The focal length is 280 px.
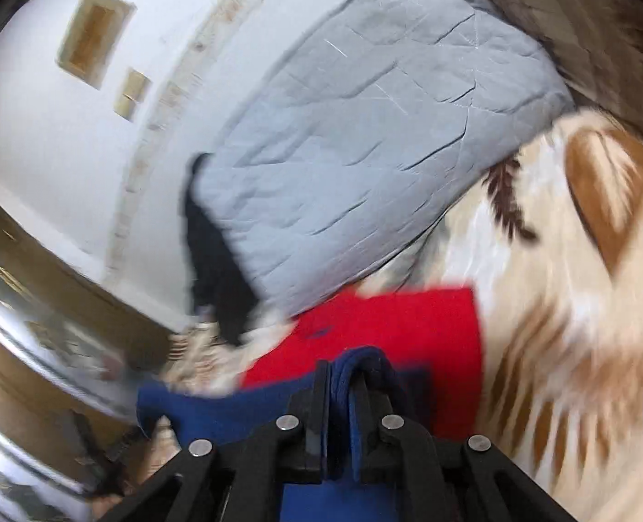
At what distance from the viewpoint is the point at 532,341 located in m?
0.165

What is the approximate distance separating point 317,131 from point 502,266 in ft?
0.903

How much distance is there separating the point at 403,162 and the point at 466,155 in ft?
0.239

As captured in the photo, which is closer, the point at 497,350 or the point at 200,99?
the point at 497,350

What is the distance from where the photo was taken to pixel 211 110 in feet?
2.185

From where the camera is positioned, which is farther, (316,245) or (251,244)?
(251,244)

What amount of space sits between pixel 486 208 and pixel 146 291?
1.519m

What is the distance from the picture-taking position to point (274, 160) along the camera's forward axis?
38.8 cm

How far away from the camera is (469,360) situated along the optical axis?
0.636ft

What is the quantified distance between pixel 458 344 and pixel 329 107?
318 millimetres

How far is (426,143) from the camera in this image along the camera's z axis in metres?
0.278

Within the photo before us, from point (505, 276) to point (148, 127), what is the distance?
967 mm

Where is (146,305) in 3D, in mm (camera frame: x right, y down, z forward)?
(-962, 218, 1315)

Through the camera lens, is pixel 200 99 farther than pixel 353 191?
Yes

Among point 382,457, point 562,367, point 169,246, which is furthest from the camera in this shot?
point 169,246

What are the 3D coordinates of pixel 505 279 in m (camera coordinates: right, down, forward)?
(0.162, 0.012, 0.211)

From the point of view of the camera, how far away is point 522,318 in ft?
0.597

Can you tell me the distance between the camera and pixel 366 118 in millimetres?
310

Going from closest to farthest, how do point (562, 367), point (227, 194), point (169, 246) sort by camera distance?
point (562, 367) < point (227, 194) < point (169, 246)

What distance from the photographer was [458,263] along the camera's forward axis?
267 millimetres

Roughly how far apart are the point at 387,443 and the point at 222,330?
2.109ft

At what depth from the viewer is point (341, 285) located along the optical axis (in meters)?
0.380

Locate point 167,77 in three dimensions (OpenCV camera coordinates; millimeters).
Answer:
(-436, -536, 589)
